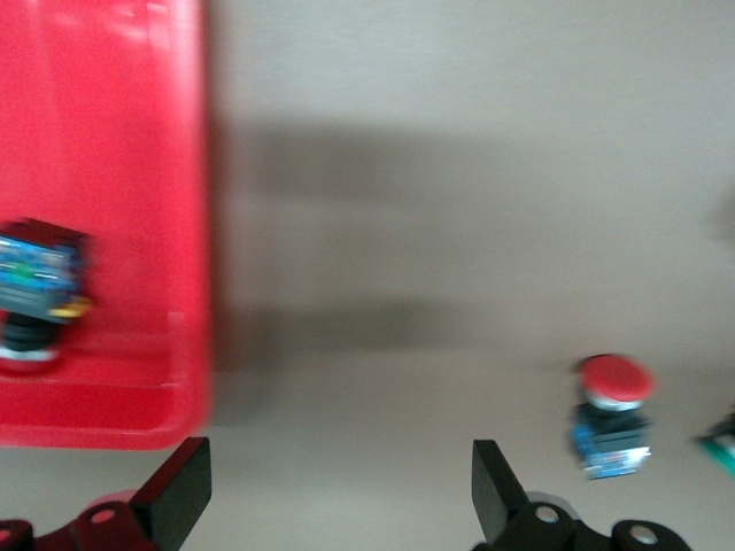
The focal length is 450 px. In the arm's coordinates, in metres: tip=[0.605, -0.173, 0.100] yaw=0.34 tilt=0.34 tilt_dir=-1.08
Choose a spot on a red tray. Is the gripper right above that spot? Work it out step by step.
Red tray: at (103, 77)
Going straight down, the gripper lands at: (342, 309)
Gap right in the image ≈ -0.106 m
Gap up in the image ≈ 0.129 m
Image right, in the arm's axes = (cos(yaw), sin(yaw)) = (cos(0.34), sin(0.34)) = (0.943, 0.333)
Image up, in the arm's axes = (-sin(yaw), cos(yaw)) = (-0.333, 0.943)
Move = gap right · image right + gap up · image up = -0.106 · (0.943, 0.333) + 0.129 · (-0.333, 0.943) = (-0.143, 0.086) m
Goal = tip + move = (0.605, -0.173) + (-0.143, 0.086) = (0.462, -0.087) m
Distance to move = √((-0.143)² + 0.086²) = 0.167 m
Lined up (within 0.02 m)? 0.167 ≥ 0.02, so no
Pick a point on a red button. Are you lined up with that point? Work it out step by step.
Red button: at (616, 378)
Going straight down, the gripper lands at: (342, 309)
Gap right in the image ≈ 0.168 m
Gap up in the image ≈ -0.049 m
Image right, in the arm's axes = (cos(yaw), sin(yaw)) = (cos(0.34), sin(0.34)) = (0.943, 0.333)
Image up, in the arm's axes = (-sin(yaw), cos(yaw)) = (-0.333, 0.943)
Move = gap right · image right + gap up · image up = 0.168 · (0.943, 0.333) + (-0.049) · (-0.333, 0.943) = (0.175, 0.010) m
Goal = tip + move = (0.605, -0.173) + (0.175, 0.010) = (0.780, -0.163) m
Distance to move = √(0.175² + 0.010²) = 0.175 m
Lined up (within 0.02 m)? 0.175 ≥ 0.02, so no
